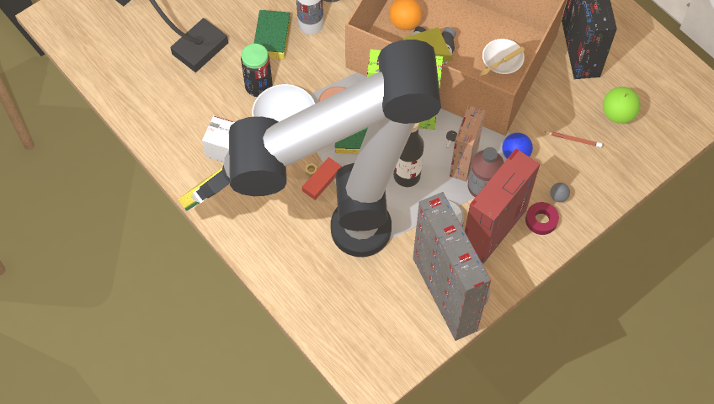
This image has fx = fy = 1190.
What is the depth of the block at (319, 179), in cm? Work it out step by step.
Real size ≈ 9.7 cm
Edge pixels: (307, 194), (336, 162)
Apparent size = √((336 - 307)² + (194 - 162)²) = 43 px
Depth = focal length × real size / apparent size = 1190 × 9.7 / 43 = 268.4 cm
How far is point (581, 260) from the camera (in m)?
3.184
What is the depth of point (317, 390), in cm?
302.3
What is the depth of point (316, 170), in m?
2.598
